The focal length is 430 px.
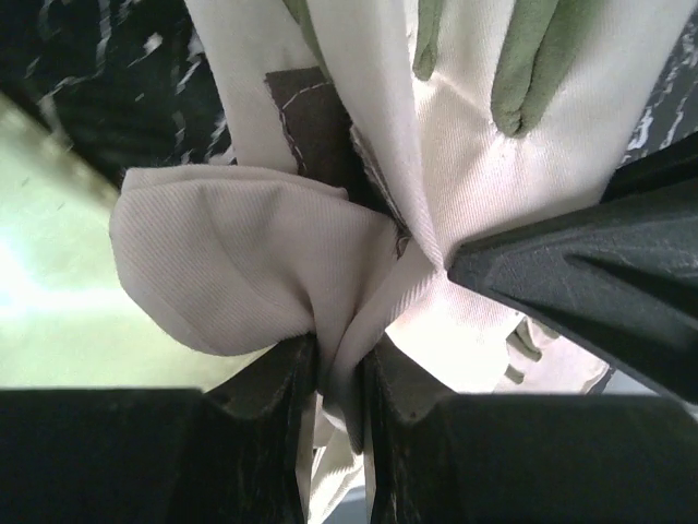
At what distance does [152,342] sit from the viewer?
24.6 cm

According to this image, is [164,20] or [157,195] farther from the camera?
[164,20]

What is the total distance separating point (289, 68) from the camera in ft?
0.407

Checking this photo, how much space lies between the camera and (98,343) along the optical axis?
231 mm

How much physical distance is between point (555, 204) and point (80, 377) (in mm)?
247

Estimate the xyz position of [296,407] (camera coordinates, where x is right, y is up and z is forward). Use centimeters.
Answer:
(-0.7, -2.3, 6.9)

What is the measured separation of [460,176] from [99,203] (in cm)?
17.6

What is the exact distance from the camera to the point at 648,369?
119 mm

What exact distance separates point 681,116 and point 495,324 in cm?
43.9

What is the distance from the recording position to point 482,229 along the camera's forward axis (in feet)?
0.441

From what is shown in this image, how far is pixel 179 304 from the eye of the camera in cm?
10.6

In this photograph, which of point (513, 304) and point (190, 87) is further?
point (190, 87)

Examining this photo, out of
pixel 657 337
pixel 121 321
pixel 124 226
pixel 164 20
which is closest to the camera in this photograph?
pixel 124 226

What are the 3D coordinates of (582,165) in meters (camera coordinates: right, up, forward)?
(0.065, 0.027, 0.114)

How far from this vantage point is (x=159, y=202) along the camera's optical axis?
0.102 meters

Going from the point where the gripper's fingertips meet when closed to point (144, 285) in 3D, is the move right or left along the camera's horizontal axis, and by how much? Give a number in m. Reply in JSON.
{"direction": "left", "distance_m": 0.047}

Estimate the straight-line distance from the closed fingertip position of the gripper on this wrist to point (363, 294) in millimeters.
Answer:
29

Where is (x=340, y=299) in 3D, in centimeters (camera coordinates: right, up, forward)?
(0.0, -0.9, 11.7)

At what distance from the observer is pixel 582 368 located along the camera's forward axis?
549 millimetres

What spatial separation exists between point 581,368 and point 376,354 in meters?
0.551

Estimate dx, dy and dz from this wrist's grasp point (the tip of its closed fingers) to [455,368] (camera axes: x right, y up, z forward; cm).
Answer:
(4.7, -2.2, 2.1)

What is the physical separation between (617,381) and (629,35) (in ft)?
2.353

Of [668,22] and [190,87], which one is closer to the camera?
[668,22]

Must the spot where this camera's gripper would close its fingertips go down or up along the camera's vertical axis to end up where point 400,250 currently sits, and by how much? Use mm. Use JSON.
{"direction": "up", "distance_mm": 23}

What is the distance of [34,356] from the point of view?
8.56 inches

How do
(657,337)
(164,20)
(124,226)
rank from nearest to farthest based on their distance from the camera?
(124,226) → (657,337) → (164,20)

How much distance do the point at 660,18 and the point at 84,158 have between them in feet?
0.754
